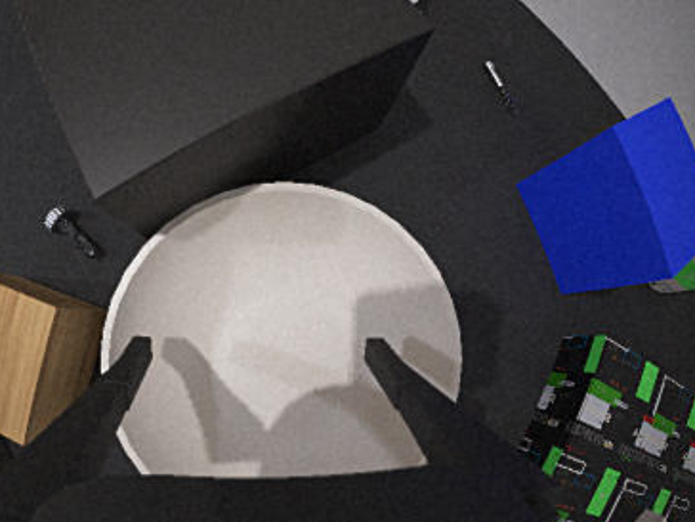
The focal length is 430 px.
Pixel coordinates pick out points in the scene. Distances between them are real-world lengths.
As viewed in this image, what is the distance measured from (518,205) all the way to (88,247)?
0.696 ft

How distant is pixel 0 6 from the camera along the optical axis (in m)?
0.17

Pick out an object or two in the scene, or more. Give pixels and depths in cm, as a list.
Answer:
- box (201,39): 10.9 cm
- book (615,446): 17.4 cm
- bolt (63,222): 16.2 cm
- bowl (277,335): 18.0 cm
- block (10,350): 11.2 cm

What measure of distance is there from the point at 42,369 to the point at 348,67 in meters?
0.14

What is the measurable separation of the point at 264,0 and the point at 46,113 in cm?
14.4

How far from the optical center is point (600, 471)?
17.1 cm

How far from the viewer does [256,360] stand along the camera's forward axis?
17.7cm

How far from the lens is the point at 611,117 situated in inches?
9.51

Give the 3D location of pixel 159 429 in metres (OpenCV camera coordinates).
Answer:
(-0.072, 0.069, 0.150)

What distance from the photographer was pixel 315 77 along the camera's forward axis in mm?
114

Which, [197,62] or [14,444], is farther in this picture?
[14,444]

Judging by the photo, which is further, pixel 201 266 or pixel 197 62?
pixel 201 266

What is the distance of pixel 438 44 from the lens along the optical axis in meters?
0.22

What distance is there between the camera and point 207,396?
0.17 metres

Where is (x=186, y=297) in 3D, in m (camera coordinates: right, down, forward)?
(-0.066, 0.016, 0.167)

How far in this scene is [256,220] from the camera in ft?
0.55

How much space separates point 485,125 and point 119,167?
18.8 centimetres
